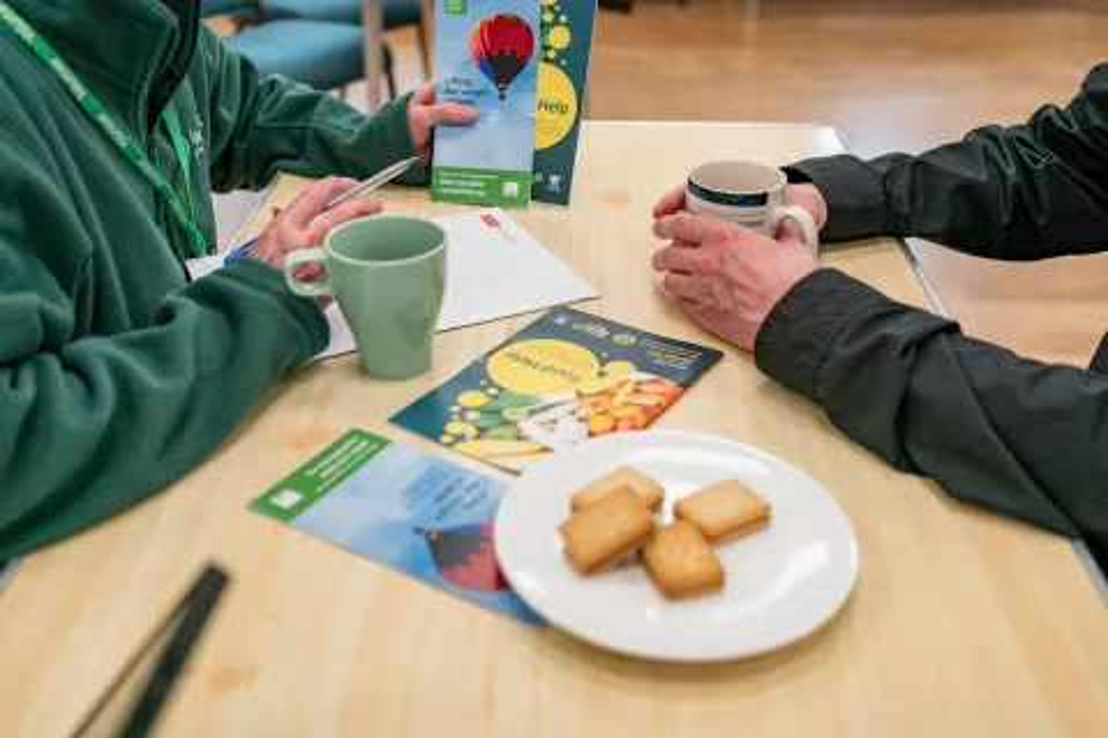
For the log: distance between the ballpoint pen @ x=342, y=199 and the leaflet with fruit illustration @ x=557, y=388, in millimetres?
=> About 239 millimetres apart.
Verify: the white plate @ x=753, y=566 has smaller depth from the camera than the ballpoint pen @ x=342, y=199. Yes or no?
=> Yes
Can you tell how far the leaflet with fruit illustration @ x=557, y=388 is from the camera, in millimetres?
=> It's about 1014 millimetres away.
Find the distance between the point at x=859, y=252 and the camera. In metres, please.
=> Roughly 1.206 metres.
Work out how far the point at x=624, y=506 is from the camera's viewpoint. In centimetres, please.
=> Roughly 88.0 centimetres from the viewpoint.
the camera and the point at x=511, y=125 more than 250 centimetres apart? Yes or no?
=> No
